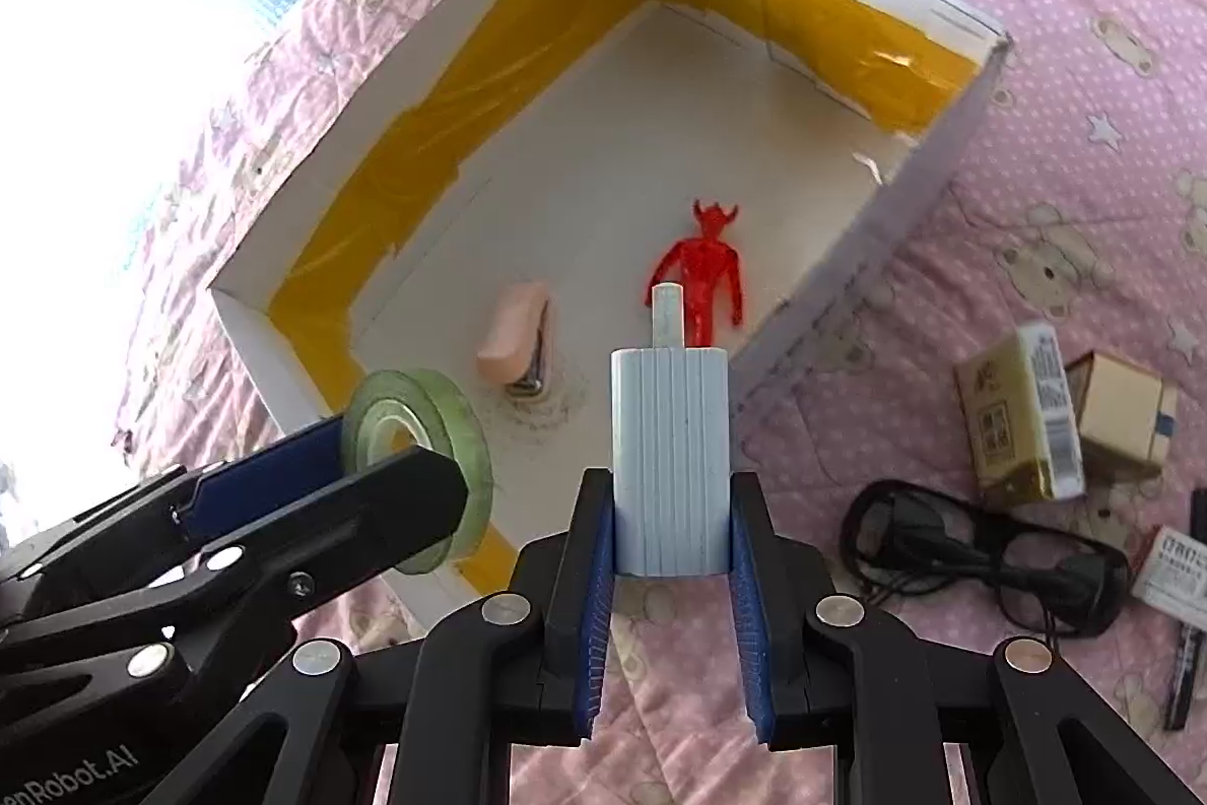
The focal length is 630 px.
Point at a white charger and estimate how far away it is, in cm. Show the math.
Pixel: (669, 390)
Edges: (612, 431), (727, 429)
Apparent span = √((727 - 612)² + (431 - 429)²) = 115 px
Real span ≈ 2.1 cm
Depth = focal length × real span / apparent span = 630 × 2.1 / 115 = 11.5 cm
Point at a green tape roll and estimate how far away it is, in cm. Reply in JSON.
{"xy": [415, 408], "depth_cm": 12.9}
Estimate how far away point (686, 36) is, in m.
0.36
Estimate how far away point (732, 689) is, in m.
0.27
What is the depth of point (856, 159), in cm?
32.2
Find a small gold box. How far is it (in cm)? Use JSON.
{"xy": [1126, 408], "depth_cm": 21.9}
